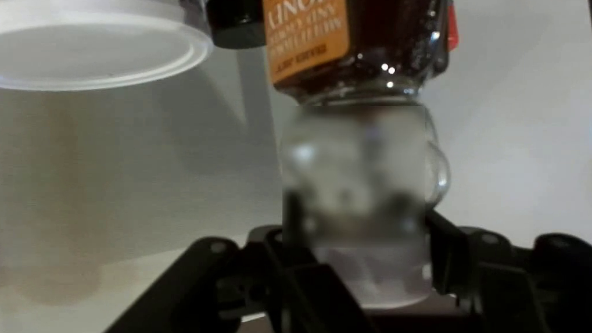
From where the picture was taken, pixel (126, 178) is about 45.8 cm away.
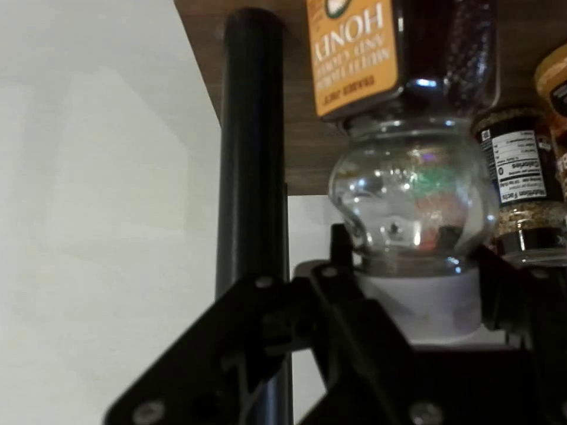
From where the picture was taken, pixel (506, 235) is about 28.3 cm away.
